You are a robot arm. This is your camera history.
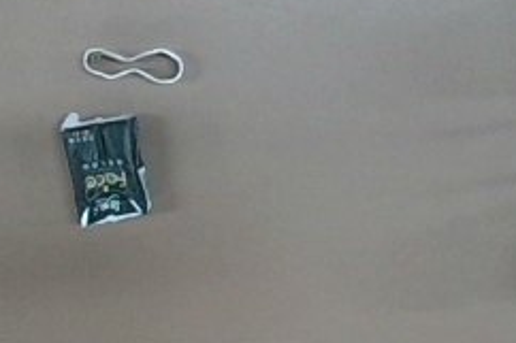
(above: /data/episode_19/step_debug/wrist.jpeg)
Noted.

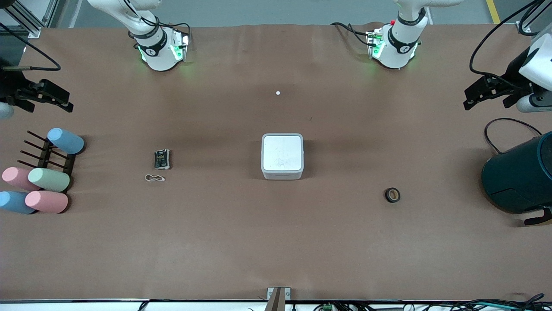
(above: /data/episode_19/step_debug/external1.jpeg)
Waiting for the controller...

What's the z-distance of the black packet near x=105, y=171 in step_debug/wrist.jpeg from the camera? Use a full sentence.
Relative to the camera, the black packet near x=105, y=171 in step_debug/wrist.jpeg sits at a depth of 59 cm.
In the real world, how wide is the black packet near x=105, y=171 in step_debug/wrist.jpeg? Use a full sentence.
The estimated width of the black packet near x=105, y=171 in step_debug/wrist.jpeg is 5 cm.
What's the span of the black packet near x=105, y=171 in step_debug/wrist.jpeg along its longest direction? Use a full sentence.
The longest visible dimension of the black packet near x=105, y=171 in step_debug/wrist.jpeg is 8 cm.
